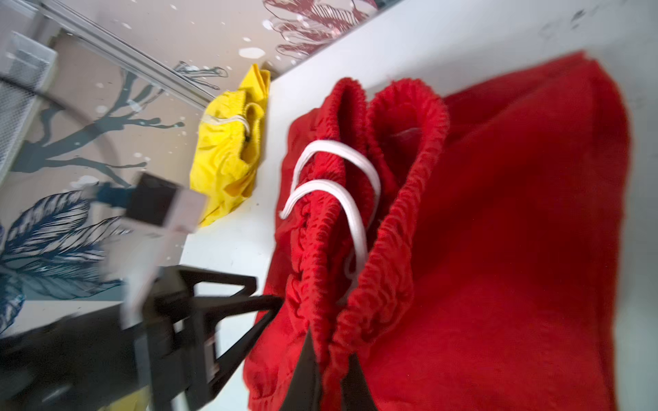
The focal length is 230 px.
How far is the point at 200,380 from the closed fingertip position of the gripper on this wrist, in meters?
0.114

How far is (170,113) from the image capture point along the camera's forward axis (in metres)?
0.642

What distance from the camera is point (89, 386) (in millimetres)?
133

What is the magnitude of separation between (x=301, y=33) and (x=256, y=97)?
6.02 inches

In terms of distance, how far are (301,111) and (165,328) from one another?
1.096ft

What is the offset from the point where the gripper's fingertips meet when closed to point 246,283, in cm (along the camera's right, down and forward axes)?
(-8.6, 3.1, 15.3)

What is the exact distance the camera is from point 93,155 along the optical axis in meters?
0.538

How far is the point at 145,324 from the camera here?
13.8 cm

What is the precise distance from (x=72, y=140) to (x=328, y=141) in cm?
69.5

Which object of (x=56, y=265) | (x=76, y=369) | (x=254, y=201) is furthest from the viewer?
(x=56, y=265)

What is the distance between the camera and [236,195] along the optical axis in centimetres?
41.1

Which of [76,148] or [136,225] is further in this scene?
[76,148]

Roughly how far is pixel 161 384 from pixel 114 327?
49 millimetres

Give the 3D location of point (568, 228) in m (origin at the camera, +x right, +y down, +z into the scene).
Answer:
(0.135, 0.014, 0.130)

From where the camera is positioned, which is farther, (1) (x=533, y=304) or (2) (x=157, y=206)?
(2) (x=157, y=206)

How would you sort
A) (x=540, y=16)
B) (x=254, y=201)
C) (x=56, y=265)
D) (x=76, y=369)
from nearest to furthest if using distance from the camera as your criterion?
(x=76, y=369) < (x=540, y=16) < (x=254, y=201) < (x=56, y=265)

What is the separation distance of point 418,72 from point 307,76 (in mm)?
219

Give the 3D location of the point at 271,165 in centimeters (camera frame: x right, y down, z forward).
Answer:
(-10.0, -6.1, 41.1)

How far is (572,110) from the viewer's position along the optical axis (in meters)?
0.136

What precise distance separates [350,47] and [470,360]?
371 millimetres

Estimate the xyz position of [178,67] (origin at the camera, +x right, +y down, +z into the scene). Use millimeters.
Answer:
(-385, -326, 597)

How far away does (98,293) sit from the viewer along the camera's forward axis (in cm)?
54.5

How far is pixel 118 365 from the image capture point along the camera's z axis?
0.466 ft

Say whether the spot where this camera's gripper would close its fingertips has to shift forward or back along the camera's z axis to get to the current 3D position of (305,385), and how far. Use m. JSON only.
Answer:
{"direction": "back", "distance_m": 0.032}

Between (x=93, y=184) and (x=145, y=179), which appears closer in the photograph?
(x=145, y=179)

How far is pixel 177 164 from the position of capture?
25.90 inches

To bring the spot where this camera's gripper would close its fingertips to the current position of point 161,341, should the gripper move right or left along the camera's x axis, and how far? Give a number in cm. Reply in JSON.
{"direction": "left", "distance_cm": 9.8}
